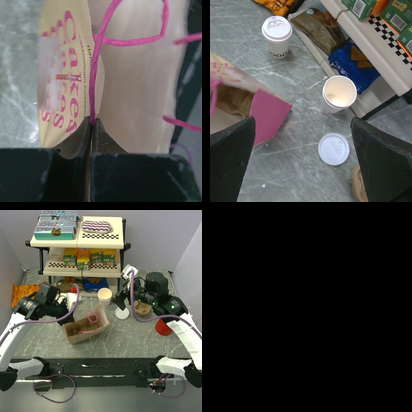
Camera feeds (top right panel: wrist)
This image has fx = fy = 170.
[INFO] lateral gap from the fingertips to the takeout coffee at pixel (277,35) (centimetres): 9 to the left
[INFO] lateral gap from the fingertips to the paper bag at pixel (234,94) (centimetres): 23 to the left
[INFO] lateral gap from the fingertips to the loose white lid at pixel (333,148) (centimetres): 8 to the right
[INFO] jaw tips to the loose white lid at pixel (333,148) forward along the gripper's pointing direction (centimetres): 12
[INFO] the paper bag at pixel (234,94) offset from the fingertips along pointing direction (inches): 10
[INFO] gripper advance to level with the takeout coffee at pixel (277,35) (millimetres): 364
